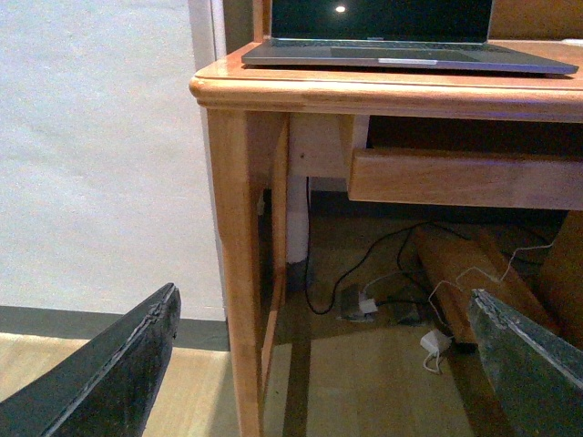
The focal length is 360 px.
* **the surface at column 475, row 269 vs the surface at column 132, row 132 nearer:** surface at column 132, row 132
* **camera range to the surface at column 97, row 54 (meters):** 0.57
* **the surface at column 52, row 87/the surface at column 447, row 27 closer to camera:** surface at column 447, row 27
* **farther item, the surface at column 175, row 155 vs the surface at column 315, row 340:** surface at column 315, row 340
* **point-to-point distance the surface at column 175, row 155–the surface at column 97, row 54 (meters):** 0.19
